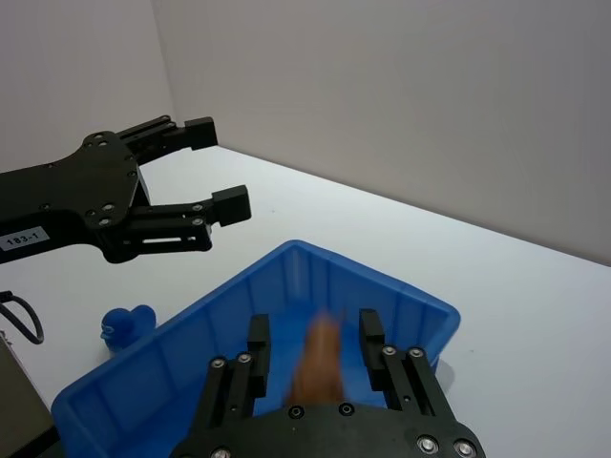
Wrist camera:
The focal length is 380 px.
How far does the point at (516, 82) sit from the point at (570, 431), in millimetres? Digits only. 345
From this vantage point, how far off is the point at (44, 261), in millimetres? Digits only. 495
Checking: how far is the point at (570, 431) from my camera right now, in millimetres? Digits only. 278
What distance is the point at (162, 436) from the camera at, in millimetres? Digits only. 280
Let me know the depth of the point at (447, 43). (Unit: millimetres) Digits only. 442
